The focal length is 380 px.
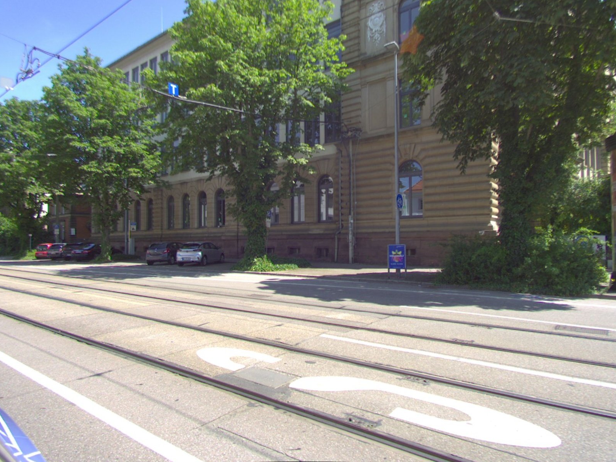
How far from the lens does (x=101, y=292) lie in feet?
37.7

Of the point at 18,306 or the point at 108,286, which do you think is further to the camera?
the point at 108,286

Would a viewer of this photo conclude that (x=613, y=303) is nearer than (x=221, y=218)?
Yes

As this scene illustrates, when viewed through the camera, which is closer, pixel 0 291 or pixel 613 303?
pixel 613 303

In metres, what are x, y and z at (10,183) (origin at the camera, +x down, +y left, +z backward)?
(-4.48, 28.59, -36.84)

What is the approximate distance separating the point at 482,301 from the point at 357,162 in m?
13.9

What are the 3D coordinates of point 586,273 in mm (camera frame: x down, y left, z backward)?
(1153, -7795, -10814)

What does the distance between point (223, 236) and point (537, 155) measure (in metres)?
21.9

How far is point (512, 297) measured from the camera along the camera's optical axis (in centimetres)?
1010

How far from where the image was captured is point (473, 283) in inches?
481

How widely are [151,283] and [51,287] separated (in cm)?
315

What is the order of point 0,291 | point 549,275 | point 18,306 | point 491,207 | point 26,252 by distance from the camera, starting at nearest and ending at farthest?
point 18,306 → point 549,275 → point 0,291 → point 491,207 → point 26,252

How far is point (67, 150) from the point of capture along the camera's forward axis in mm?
25229

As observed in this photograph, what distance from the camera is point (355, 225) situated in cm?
2203

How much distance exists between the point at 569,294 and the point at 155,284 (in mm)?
12977

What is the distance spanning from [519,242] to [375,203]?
32.0ft

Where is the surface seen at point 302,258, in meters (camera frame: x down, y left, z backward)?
(1.68, 0.37, -24.46)

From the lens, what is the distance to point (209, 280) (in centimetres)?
1536

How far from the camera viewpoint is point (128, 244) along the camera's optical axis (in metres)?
32.8

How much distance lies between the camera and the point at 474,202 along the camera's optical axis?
1815cm

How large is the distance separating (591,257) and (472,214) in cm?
730

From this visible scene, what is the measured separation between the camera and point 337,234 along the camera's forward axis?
22.7m

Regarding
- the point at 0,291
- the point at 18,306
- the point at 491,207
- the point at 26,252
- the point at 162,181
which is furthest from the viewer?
the point at 26,252
